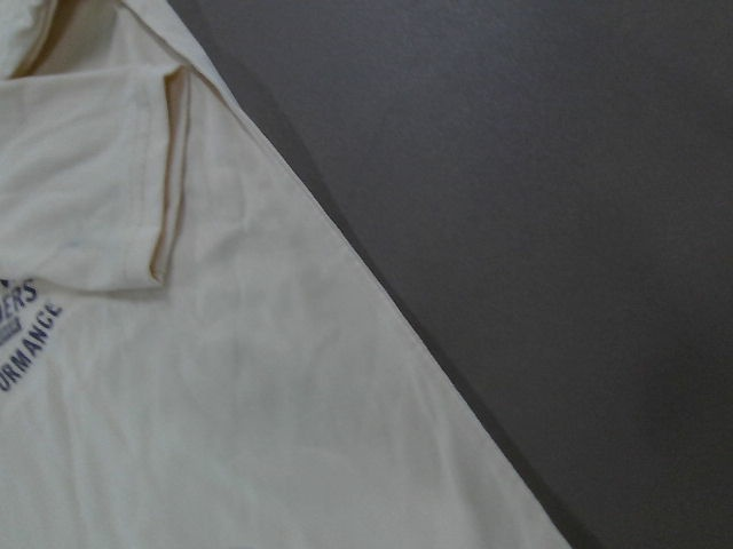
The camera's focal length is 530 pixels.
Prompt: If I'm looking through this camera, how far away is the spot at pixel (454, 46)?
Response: The depth is 19.9cm.

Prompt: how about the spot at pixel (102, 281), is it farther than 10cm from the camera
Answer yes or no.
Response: Yes

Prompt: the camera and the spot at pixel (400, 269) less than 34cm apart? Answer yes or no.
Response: Yes

